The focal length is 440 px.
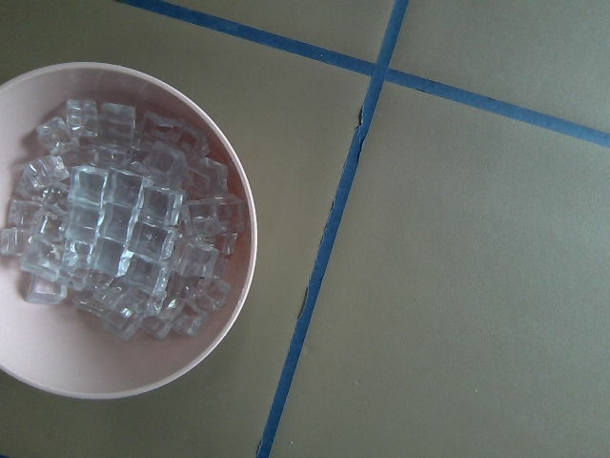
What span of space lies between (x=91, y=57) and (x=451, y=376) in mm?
387

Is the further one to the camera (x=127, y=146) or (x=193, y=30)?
(x=193, y=30)

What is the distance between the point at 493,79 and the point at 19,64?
37.5 cm

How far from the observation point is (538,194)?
0.348 m

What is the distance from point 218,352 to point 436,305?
182mm

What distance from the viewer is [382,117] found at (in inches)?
13.65

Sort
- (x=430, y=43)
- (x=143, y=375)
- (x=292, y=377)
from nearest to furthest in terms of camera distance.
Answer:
1. (x=143, y=375)
2. (x=430, y=43)
3. (x=292, y=377)

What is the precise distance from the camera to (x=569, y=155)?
1.134 feet

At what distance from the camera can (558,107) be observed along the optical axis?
0.343 m

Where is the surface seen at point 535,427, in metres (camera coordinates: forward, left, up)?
(0.363, -0.189, -0.166)

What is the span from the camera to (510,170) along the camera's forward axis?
0.348m

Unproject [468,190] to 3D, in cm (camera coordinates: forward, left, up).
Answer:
(34.9, -12.9, 3.0)

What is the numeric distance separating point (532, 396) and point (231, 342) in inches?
9.91

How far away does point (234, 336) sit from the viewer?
363 millimetres

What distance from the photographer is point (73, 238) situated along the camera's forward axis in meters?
0.304

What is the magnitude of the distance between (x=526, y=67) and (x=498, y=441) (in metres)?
0.303

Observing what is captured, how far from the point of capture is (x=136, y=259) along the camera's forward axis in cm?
30.5

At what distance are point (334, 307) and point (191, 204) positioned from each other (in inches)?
5.59

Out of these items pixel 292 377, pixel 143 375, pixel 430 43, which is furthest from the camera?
pixel 292 377

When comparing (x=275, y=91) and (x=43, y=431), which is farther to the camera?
(x=43, y=431)

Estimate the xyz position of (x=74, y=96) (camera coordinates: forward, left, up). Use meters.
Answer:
(0.292, 0.154, 0.087)

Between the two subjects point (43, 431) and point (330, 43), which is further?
point (43, 431)

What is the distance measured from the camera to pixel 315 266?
357mm
